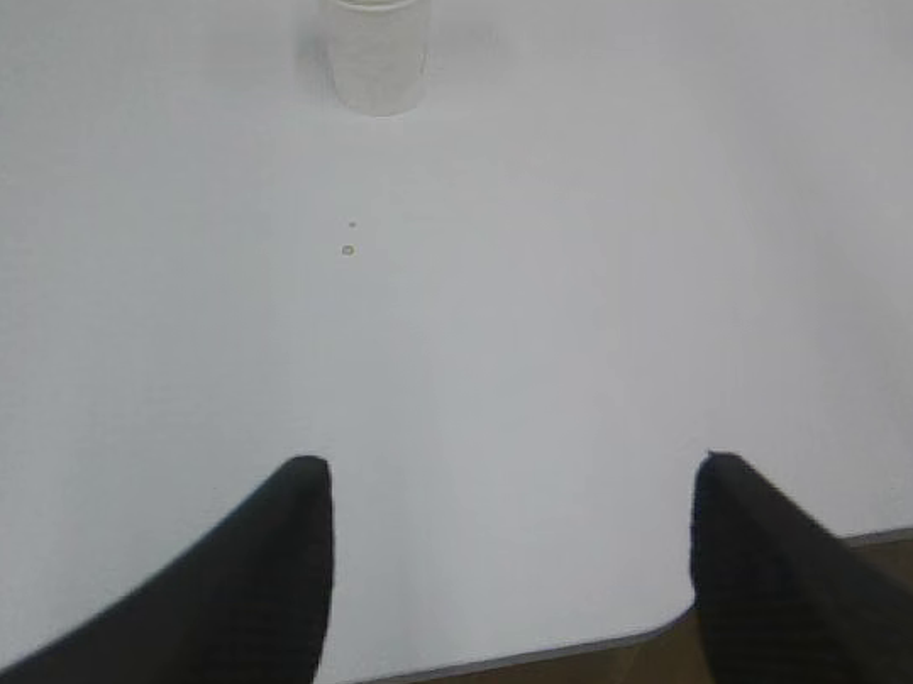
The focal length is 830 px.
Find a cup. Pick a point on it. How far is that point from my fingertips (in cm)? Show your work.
Where the fingertips would meet: pixel (517, 543), depth ≈ 12.0 cm
Cup: pixel (373, 17), depth ≈ 43.1 cm
Ahead = object depth − fingertip depth = 43.1 − 12.0 = 31.1 cm
Right of the fingertips ≈ -6.7 cm
Down from the fingertips ≈ -18.0 cm
Distance = √(ahead² + right² + down²) = √(31.1² + (-6.7)² + (-18.0)²) = 36.6 cm
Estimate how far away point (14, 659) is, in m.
0.310
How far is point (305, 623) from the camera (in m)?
0.106
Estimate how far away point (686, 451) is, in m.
0.378
